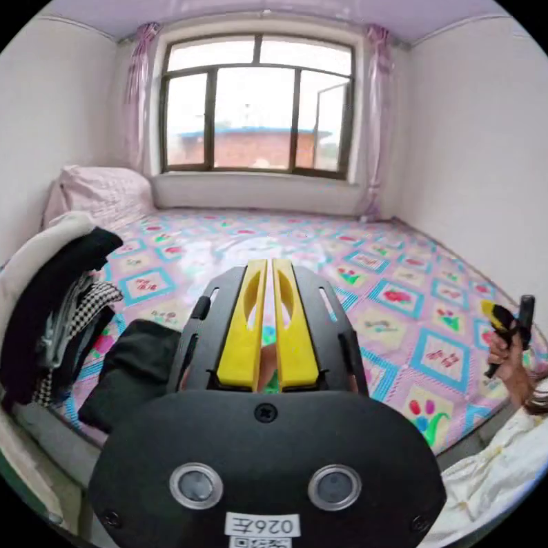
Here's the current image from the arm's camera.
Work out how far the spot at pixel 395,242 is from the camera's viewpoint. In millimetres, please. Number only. 1556
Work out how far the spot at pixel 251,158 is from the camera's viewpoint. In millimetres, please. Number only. 2127
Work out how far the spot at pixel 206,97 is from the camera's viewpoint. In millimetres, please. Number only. 1673
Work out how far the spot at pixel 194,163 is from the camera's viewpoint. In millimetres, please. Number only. 2135
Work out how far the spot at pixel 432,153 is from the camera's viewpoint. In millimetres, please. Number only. 1322
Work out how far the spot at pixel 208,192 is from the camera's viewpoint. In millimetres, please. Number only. 2085
